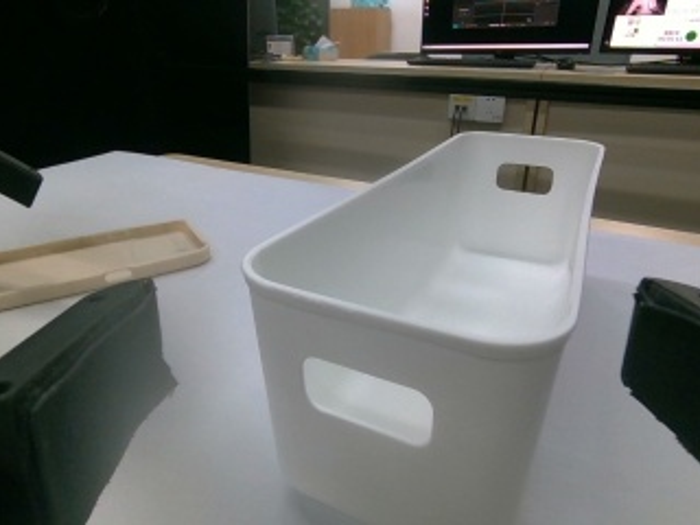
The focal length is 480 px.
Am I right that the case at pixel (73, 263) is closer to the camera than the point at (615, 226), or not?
Yep
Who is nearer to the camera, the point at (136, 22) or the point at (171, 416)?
point at (171, 416)
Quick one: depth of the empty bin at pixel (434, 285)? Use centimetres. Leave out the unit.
33.0
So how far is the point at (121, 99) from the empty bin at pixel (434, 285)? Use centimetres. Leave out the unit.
160.4
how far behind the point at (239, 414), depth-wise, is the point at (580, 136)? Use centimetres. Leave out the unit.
118.2
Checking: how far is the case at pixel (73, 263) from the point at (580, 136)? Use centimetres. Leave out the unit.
142.2
